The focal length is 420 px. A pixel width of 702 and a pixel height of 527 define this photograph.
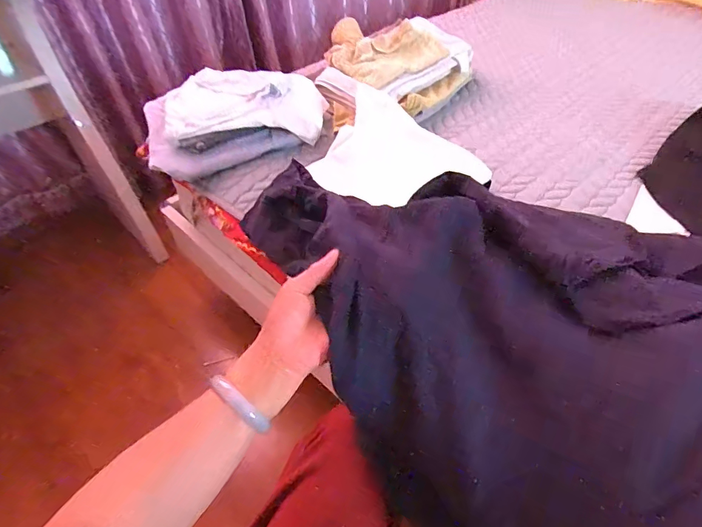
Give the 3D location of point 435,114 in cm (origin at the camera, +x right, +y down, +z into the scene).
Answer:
(17.9, -31.3, 87.0)

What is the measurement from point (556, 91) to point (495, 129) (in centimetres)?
24.1

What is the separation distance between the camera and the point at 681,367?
0.371 meters

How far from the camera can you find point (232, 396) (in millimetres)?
377

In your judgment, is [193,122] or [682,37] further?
[682,37]

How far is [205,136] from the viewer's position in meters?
0.779

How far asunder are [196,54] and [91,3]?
0.313 metres

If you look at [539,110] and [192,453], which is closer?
[192,453]

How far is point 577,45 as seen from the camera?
3.768ft

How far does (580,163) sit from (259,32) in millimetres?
1311

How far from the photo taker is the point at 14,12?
921mm

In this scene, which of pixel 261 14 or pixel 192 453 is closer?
pixel 192 453

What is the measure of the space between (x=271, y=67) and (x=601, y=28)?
45.77 inches

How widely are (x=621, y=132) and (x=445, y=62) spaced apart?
0.389 m

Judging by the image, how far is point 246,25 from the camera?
5.067 feet

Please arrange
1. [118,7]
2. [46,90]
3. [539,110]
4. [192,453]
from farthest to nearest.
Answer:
[118,7]
[46,90]
[539,110]
[192,453]

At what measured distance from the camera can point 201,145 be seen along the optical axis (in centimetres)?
77.5

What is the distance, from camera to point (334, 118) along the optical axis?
32.84 inches

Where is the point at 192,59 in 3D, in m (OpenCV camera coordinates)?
(-0.535, -0.699, 1.501)

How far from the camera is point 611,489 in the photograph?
38.3 cm

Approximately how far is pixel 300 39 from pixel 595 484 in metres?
1.807

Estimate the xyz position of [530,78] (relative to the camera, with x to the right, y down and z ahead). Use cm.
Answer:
(44.1, -45.2, 99.2)

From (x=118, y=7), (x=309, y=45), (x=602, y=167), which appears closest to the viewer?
(x=602, y=167)
